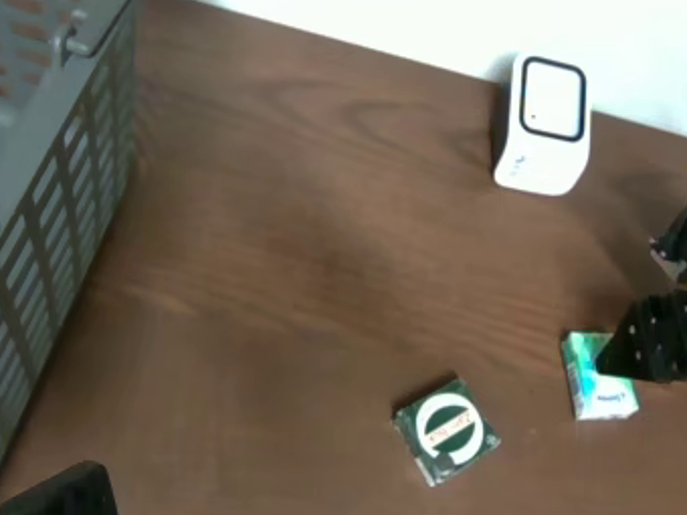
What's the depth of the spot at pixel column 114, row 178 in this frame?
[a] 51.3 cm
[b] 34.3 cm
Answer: a
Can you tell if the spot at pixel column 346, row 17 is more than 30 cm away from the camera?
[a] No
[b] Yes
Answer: b
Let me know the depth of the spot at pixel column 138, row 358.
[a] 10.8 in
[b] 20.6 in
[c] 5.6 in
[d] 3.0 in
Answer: b
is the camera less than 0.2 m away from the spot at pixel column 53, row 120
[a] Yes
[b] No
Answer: b
